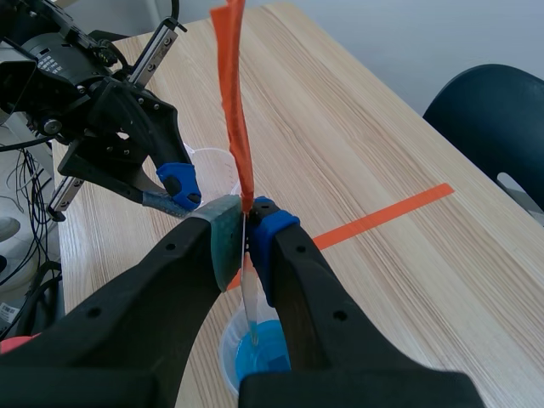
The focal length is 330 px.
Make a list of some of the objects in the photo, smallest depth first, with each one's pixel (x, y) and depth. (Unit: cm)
1. clear plastic cup: [235, 343], 30.4 cm
2. orange tape strip: [327, 240], 43.7 cm
3. clear plastic cup: [216, 171], 45.1 cm
4. dark blue chair: [493, 114], 53.8 cm

